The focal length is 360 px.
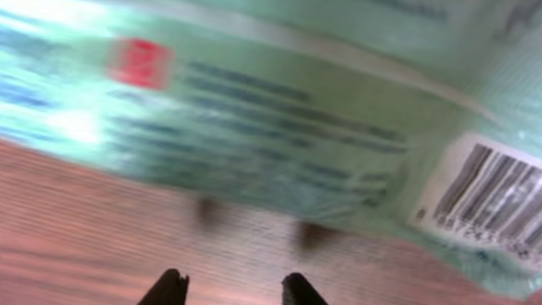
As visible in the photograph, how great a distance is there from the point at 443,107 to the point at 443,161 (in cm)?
1.3

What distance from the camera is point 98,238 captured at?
4.47 inches

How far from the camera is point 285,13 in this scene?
6.2 centimetres

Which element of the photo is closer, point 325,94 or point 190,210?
point 325,94

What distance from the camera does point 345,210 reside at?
87 mm

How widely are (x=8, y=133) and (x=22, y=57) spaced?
1.09 inches

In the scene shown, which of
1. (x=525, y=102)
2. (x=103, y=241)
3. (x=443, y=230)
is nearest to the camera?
(x=525, y=102)

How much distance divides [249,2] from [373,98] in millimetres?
29

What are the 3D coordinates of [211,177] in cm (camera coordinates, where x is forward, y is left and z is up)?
(8.8, 1.5, -0.6)

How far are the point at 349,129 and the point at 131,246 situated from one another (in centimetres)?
8.2

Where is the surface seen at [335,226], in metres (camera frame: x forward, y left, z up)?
(0.091, -0.016, -0.019)

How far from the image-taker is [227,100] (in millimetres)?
74

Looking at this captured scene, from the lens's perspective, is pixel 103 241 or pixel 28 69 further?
pixel 103 241

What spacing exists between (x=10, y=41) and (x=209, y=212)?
6.2 centimetres

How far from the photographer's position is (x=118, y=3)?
0.211 ft

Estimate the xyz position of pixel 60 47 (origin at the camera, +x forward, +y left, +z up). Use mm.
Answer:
(71, 44, 22)

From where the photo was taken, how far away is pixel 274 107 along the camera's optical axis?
0.073 m

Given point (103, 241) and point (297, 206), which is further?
point (103, 241)

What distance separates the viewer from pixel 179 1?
6.3 cm

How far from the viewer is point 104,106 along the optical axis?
0.079m

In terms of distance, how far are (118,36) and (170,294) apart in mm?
56

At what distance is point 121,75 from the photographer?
74mm

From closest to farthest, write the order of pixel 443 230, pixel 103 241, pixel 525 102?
pixel 525 102, pixel 443 230, pixel 103 241
